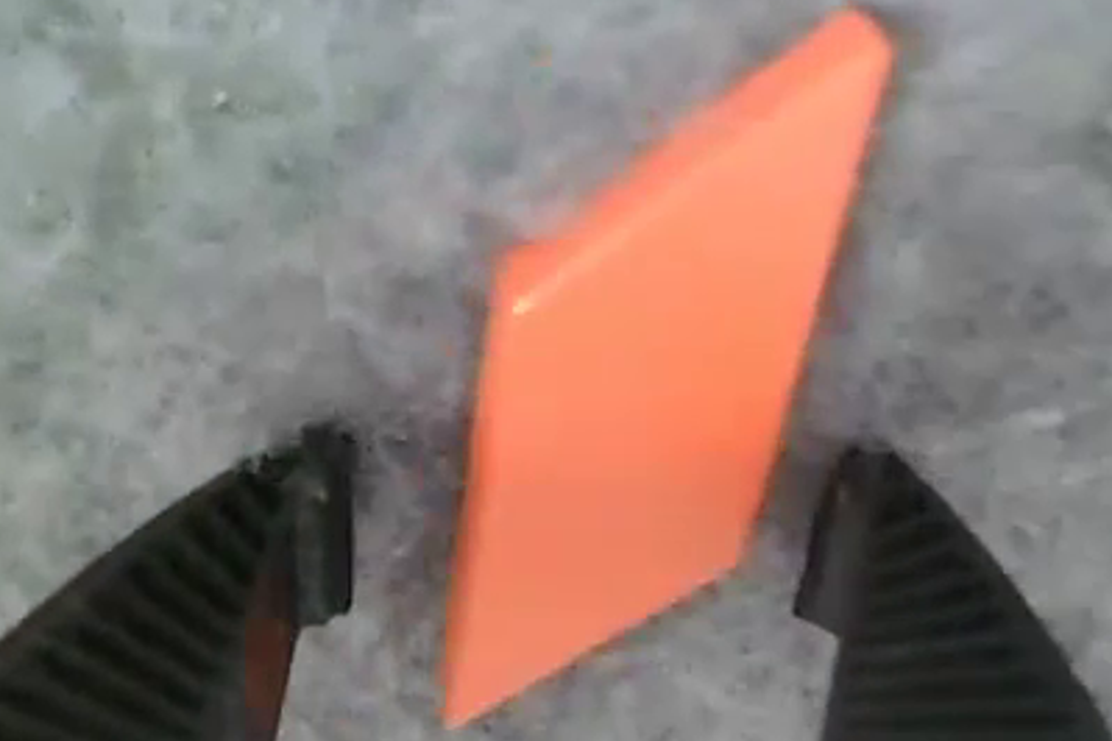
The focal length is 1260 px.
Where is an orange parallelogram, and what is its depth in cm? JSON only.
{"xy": [661, 360], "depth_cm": 11.1}
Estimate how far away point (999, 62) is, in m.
0.102
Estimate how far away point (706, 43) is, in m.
0.102
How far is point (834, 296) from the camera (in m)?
0.112
